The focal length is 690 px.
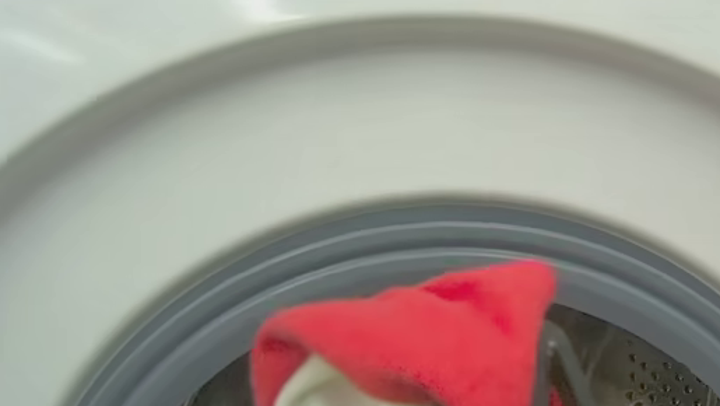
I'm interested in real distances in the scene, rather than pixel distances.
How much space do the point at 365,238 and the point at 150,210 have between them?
74 millimetres

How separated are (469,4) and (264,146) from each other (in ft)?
0.276

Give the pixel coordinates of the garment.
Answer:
(424, 339)

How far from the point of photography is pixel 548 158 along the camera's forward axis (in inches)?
9.31

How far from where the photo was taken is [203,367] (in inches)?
10.25

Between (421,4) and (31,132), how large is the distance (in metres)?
0.132

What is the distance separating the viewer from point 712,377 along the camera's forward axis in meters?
0.230

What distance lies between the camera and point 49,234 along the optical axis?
0.870ft

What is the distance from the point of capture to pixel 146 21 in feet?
0.805

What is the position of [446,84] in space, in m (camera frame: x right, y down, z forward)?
(0.031, -0.040, 0.240)

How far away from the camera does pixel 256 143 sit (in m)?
0.252

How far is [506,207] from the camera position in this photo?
242 mm

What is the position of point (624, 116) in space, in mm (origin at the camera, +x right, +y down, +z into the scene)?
(92, -31, 230)

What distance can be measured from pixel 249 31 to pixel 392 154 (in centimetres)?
5.9

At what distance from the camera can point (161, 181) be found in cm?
25.8
